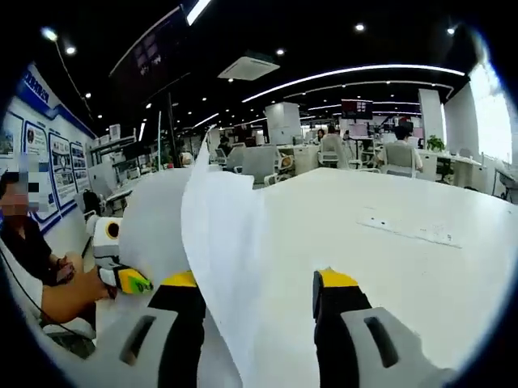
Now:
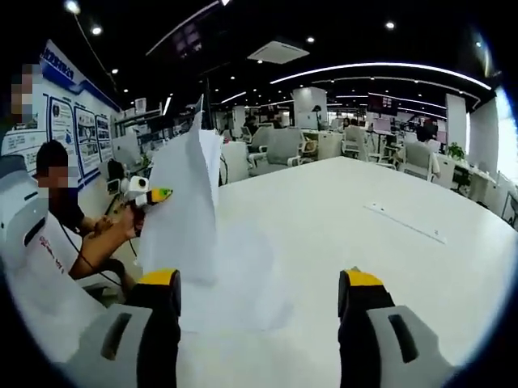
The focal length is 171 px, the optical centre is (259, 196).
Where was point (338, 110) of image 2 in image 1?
[312, 122]
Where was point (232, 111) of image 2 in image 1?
[206, 134]
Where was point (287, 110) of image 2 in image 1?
[261, 128]
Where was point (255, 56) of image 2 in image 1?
[225, 75]
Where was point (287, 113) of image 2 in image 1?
[261, 131]
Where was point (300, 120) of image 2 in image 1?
[274, 136]
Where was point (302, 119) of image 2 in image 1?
[276, 135]
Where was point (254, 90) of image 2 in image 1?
[227, 110]
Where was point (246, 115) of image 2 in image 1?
[220, 137]
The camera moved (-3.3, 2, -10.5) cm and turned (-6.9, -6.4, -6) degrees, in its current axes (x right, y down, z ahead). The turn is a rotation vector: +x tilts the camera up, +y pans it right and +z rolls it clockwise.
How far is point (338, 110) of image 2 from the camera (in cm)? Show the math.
In image 1: (312, 122)
Lens distortion: too large to triangulate
Depth ≈ 501.6 cm
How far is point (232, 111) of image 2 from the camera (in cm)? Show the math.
In image 1: (206, 134)
Lens distortion: too large to triangulate
Depth ≈ 501.3 cm
